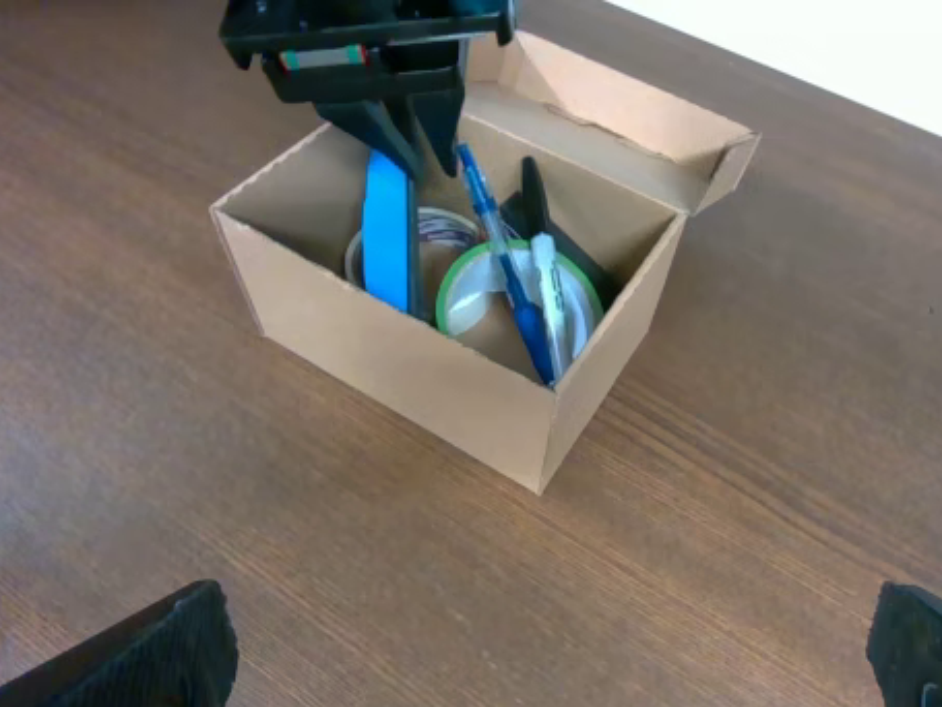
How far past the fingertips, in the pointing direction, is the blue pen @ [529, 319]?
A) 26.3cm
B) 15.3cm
A) 26.3cm

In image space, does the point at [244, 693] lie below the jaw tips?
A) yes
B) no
A) yes

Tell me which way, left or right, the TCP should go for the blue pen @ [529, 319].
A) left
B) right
A) left

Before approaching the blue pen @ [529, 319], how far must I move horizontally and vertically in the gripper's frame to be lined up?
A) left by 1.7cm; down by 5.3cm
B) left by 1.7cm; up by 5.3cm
A) left by 1.7cm; down by 5.3cm

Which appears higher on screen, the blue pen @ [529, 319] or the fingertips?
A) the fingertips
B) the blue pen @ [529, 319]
B) the blue pen @ [529, 319]

